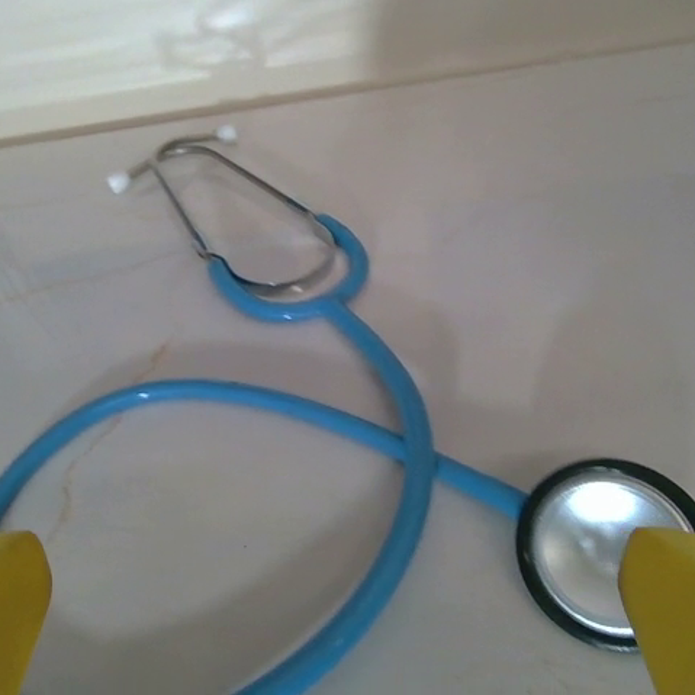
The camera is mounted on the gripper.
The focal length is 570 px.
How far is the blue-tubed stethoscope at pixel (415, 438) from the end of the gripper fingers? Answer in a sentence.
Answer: The distance separating the blue-tubed stethoscope at pixel (415, 438) from the fingertips is 8.8 cm.
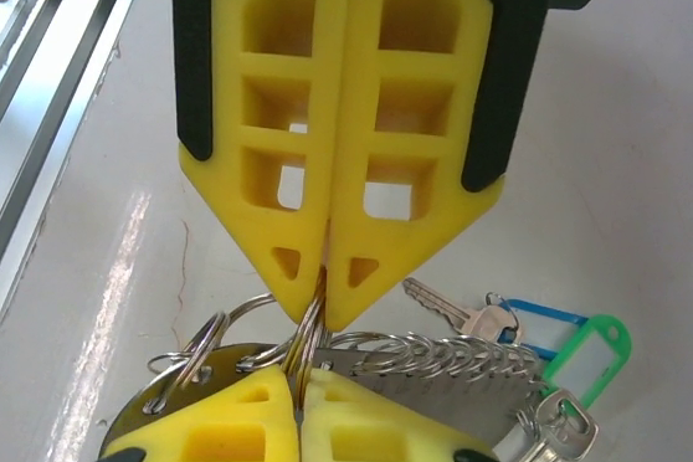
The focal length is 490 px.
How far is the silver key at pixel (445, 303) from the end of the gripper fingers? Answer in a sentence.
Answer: The distance separating the silver key at pixel (445, 303) from the fingertips is 13.2 cm.
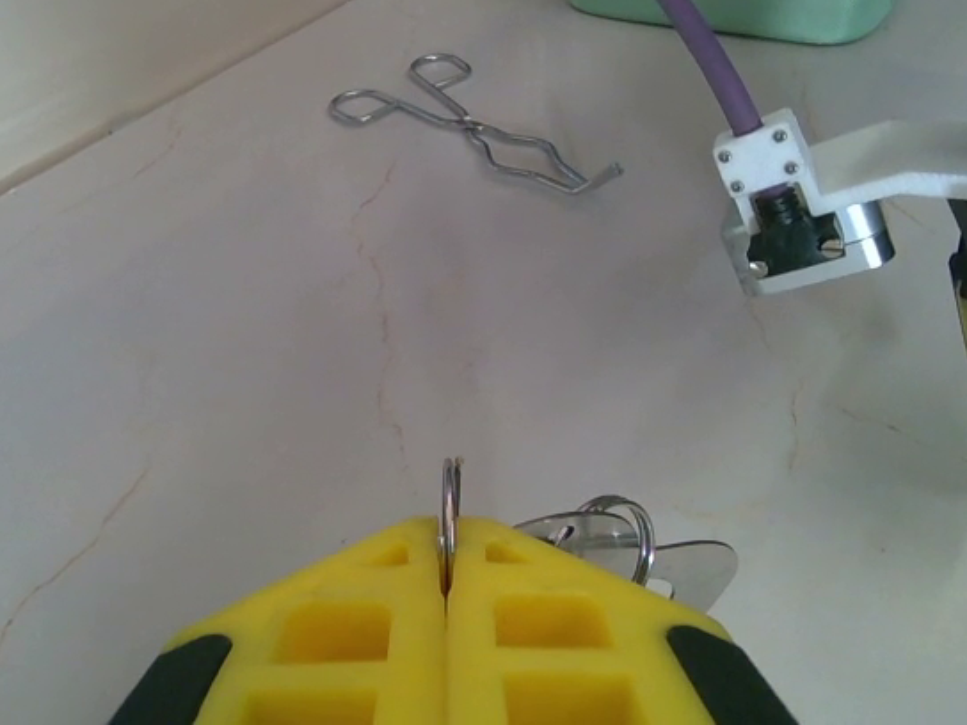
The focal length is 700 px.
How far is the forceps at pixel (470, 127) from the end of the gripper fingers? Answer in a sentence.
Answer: The distance separating the forceps at pixel (470, 127) from the fingertips is 37.6 cm.
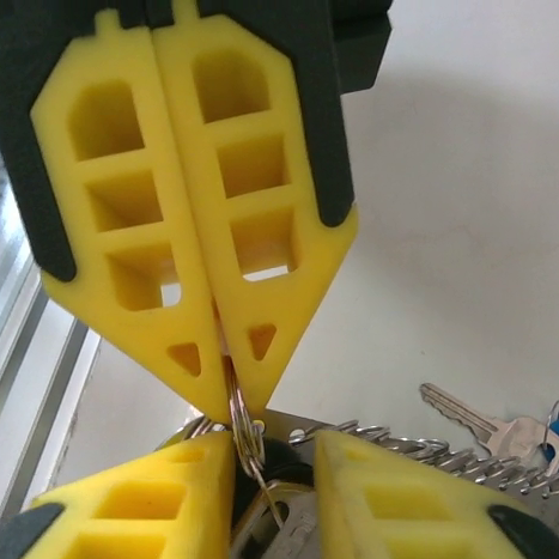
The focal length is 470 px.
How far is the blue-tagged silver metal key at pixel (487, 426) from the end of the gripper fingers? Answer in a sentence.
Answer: The distance separating the blue-tagged silver metal key at pixel (487, 426) from the fingertips is 11.7 cm.
